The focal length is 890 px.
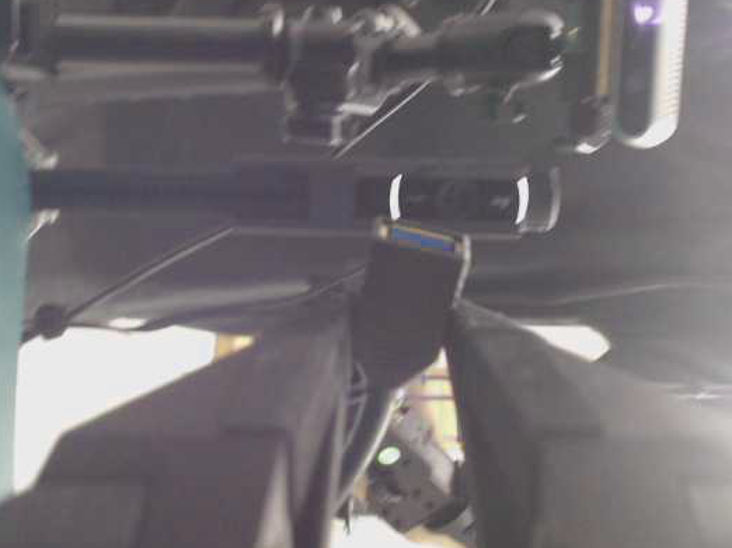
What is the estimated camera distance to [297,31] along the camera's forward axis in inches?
17.17

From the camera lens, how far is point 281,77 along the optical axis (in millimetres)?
445

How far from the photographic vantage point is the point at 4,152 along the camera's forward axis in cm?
39.4

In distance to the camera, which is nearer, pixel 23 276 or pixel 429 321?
pixel 429 321

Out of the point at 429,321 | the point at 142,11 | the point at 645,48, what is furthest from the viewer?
the point at 142,11

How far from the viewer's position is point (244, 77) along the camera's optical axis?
44.6 centimetres

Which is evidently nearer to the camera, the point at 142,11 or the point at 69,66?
the point at 69,66

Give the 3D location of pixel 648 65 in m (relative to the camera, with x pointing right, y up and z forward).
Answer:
(0.123, 0.091, 0.389)

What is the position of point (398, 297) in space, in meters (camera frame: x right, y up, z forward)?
(0.006, -0.004, 0.157)

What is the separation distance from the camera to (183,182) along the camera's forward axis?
1.331 ft

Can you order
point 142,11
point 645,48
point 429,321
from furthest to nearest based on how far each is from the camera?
1. point 142,11
2. point 645,48
3. point 429,321

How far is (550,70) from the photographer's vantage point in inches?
16.79

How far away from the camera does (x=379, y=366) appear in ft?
0.53

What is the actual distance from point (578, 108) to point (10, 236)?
10.32 inches

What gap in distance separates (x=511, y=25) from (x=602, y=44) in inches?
2.03

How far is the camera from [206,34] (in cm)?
43.5

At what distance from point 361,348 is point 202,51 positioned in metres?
0.31

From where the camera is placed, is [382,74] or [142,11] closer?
[382,74]

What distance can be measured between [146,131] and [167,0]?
0.15 metres

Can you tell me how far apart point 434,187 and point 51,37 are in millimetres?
195

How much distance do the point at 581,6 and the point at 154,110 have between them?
61.6cm

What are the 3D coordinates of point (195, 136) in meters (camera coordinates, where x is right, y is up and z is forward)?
(-0.179, 0.145, 0.936)

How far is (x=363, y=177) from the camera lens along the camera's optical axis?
402 millimetres
